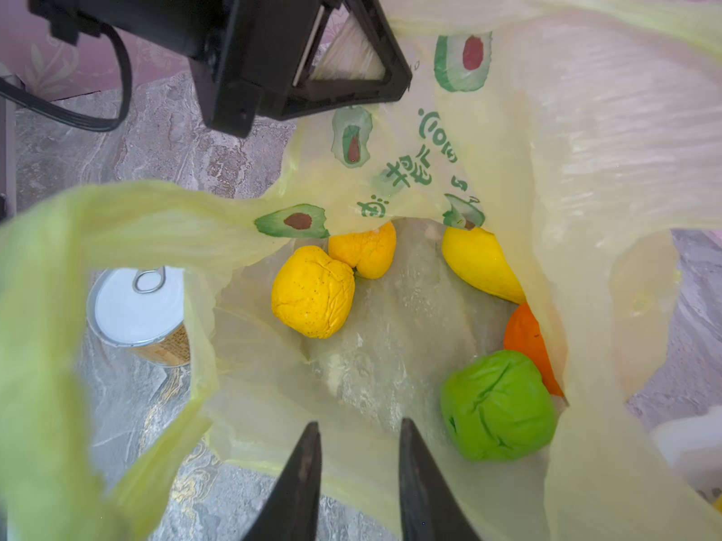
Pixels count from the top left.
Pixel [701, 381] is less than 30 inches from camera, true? yes
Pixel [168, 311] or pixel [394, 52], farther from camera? pixel [168, 311]
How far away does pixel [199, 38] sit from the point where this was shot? 3.9 inches
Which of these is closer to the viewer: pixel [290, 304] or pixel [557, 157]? pixel [557, 157]
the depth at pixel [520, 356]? 9.1 inches
